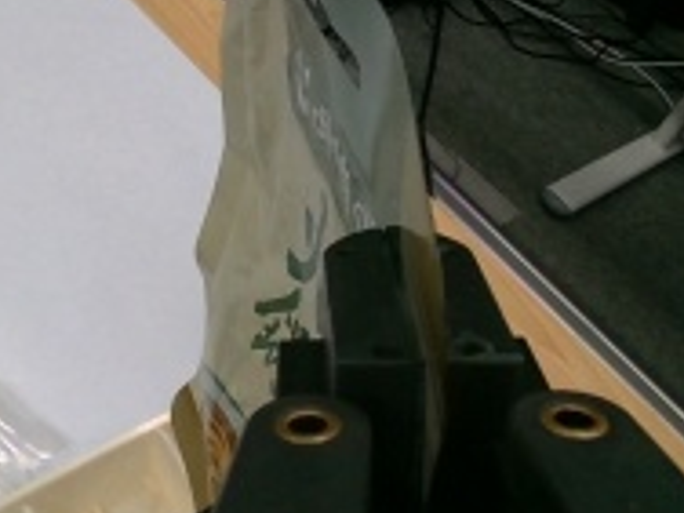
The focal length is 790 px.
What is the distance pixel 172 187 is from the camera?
1.340 ft

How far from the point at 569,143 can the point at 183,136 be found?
4.488ft

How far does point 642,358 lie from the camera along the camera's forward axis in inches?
53.99

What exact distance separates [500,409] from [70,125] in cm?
38.0

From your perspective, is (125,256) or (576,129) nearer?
(125,256)

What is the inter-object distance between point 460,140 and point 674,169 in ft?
1.64

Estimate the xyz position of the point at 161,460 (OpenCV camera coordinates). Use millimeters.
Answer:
(-65, 73, 285)

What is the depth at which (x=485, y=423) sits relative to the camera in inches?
3.15

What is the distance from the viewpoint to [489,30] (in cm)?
184.5

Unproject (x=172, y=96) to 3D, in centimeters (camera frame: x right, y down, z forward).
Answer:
(-9.7, -9.2, 44.7)

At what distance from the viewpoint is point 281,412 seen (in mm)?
72

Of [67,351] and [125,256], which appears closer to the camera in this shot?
[67,351]

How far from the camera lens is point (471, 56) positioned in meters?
1.76

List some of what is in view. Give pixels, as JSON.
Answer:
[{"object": "pouch", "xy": [296, 150]}]

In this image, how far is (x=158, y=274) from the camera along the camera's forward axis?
37.3cm

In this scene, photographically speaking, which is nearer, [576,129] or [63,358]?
[63,358]

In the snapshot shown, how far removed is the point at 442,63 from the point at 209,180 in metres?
1.38

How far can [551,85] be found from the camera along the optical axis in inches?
69.88
